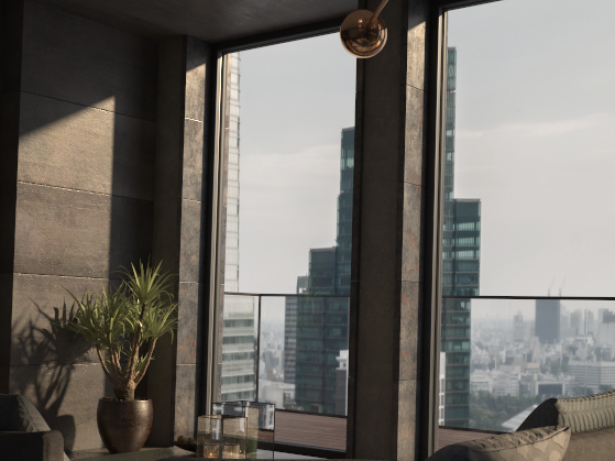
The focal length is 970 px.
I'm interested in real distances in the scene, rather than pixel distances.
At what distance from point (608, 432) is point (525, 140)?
131 inches

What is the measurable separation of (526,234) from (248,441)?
237cm

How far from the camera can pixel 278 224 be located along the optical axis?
6.89m

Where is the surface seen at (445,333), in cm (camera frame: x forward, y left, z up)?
(598, -85, -64)

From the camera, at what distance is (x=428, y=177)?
6108mm

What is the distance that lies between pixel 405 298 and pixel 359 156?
3.12 feet

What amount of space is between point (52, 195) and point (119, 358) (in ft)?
3.90

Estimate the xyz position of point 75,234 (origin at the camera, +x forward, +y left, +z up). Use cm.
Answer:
(675, 160, -3)

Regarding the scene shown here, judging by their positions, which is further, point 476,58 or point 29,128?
point 29,128

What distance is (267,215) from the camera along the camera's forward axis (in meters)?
6.97

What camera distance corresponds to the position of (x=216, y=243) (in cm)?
726

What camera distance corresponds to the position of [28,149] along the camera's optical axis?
6.48 m

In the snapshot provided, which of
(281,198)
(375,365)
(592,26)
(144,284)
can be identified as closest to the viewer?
(592,26)

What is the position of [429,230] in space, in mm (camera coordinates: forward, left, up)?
(6065, -763, -2)

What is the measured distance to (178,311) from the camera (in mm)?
7027

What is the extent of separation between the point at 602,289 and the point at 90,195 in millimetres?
3541

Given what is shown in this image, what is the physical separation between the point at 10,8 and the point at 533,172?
3599 mm

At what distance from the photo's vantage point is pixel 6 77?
6.56 metres

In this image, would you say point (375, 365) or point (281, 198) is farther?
point (281, 198)

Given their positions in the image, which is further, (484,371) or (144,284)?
(144,284)

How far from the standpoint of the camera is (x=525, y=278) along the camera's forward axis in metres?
5.68

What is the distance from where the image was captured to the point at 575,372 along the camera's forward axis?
5.43 metres

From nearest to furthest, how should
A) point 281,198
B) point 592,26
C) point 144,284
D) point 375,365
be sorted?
point 592,26, point 375,365, point 144,284, point 281,198
